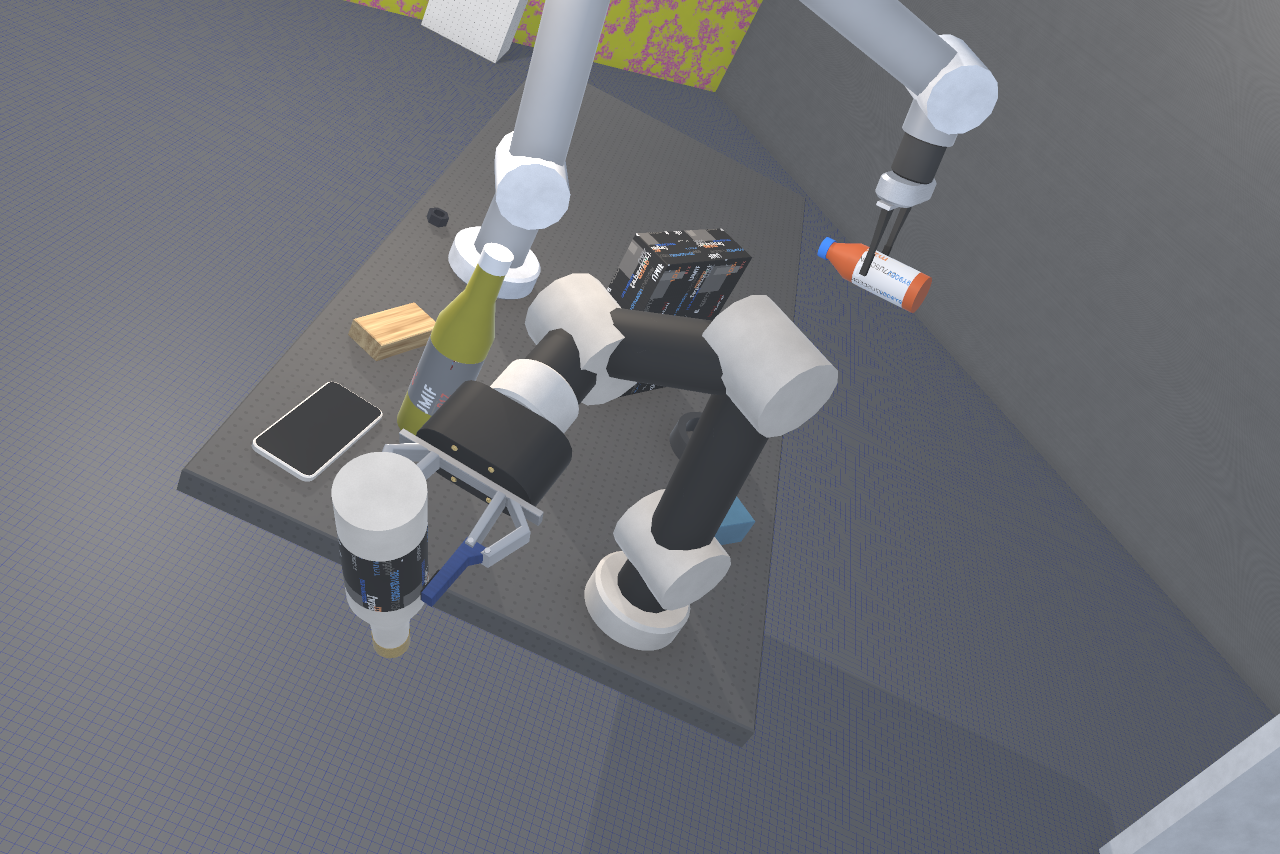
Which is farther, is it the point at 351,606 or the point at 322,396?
the point at 322,396

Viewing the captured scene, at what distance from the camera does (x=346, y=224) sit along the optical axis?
2.766 meters

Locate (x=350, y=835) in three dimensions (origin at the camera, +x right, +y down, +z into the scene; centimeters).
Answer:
(-42.5, 60.0, 158.1)

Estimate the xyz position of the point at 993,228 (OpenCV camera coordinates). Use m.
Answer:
(1.212, -0.681, 3.693)

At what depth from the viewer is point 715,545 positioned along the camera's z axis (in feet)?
3.285

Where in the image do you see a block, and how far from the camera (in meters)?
(392, 331), 1.212 meters

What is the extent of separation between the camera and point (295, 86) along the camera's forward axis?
3190mm

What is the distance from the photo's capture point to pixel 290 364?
113.6 centimetres

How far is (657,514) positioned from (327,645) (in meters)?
1.017

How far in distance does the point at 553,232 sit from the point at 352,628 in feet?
2.544

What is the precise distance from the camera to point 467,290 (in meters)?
1.045

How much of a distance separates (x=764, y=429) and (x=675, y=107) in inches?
152.05

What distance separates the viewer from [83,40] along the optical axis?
2.869 metres

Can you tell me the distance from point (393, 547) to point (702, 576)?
0.385 meters

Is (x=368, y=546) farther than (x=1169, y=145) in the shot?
No

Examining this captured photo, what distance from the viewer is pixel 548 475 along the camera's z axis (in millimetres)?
840

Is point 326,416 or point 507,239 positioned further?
point 507,239

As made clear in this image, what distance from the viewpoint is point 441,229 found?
1.470 metres
